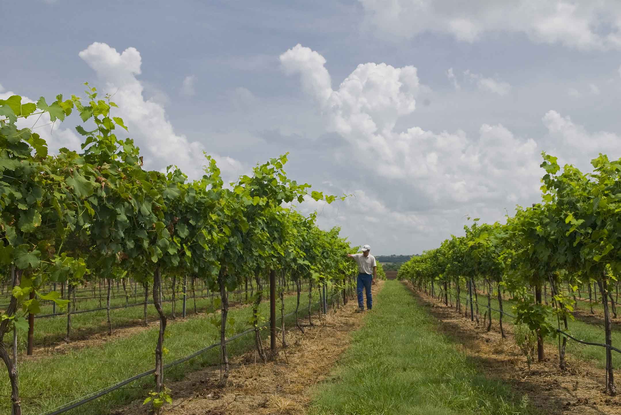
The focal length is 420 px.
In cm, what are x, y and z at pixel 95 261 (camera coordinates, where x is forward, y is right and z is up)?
(353, -179, -45)

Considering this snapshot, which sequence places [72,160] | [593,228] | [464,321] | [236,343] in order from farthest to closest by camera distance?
[464,321] → [236,343] → [593,228] → [72,160]

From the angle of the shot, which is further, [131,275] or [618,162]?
[131,275]

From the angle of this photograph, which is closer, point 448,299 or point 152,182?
point 152,182

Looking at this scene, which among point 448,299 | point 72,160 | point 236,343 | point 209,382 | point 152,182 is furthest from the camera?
point 448,299

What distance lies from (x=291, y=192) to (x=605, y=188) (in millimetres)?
3651

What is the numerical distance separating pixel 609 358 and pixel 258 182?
511cm

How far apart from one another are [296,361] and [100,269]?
4.48 m

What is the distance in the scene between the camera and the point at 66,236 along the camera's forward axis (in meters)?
2.58

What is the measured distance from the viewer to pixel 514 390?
579cm

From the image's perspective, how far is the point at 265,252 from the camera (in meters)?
6.35

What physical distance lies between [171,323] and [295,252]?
734 cm

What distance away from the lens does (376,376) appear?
5820 mm

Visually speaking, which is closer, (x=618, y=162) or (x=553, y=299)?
(x=618, y=162)

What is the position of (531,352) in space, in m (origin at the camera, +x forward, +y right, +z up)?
(7.08, 3.69, -2.42)

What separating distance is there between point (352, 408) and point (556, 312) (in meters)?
3.59

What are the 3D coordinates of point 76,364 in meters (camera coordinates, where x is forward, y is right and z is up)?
(7.46, -4.12, -2.77)

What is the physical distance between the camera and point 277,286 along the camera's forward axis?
981 cm

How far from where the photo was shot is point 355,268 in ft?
72.2

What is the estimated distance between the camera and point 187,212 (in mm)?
4566

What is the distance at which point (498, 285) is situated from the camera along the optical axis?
9516 mm

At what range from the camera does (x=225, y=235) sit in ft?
17.5

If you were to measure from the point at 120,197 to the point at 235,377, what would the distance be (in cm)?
413
